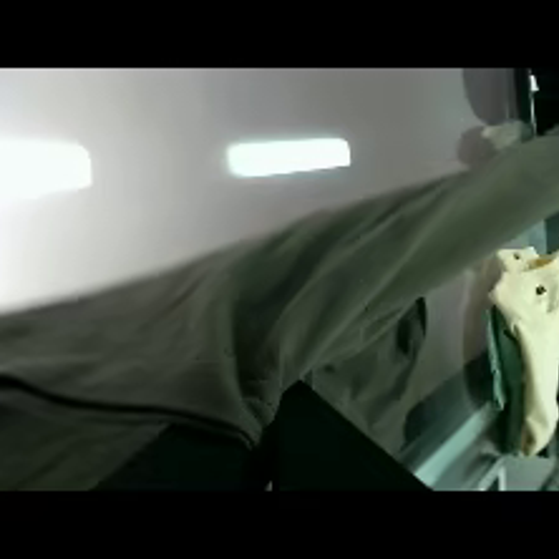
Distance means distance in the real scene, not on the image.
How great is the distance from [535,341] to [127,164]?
2.518 feet

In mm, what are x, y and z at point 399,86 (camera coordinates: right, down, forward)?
(142, -230, 727)

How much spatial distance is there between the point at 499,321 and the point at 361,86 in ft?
1.57

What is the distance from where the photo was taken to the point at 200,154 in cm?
47.9

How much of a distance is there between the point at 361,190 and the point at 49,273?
15.06 inches

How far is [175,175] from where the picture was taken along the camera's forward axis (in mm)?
459

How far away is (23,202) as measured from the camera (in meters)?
0.36

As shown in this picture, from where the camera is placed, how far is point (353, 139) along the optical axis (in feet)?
2.14

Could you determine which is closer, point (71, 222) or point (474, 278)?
point (71, 222)

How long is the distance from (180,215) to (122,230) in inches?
2.19

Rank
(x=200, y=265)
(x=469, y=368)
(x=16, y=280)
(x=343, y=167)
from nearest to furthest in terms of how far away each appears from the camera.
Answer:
1. (x=16, y=280)
2. (x=200, y=265)
3. (x=343, y=167)
4. (x=469, y=368)

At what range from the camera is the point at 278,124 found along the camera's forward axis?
1.820 ft

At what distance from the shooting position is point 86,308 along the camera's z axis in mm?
397

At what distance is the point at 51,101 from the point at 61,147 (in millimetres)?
28

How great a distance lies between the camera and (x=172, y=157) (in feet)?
1.50

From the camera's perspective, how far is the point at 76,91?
0.39m

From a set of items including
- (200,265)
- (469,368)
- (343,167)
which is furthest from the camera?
(469,368)

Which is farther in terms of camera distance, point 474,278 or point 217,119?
point 474,278

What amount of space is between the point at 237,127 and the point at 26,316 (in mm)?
244

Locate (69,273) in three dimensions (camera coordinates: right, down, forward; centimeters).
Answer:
(-13.7, -0.4, 38.8)

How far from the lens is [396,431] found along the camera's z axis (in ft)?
2.46

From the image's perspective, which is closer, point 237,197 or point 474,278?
point 237,197

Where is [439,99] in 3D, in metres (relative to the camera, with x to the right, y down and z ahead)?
(0.213, -0.240, 0.814)
